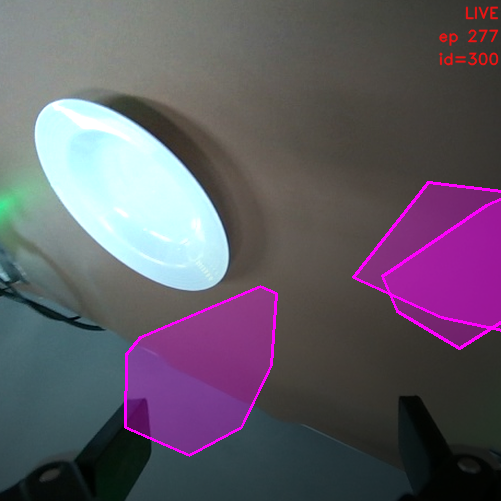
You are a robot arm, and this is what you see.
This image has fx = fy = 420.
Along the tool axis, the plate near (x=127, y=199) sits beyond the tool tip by 29.4 cm.
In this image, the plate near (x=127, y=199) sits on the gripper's left.
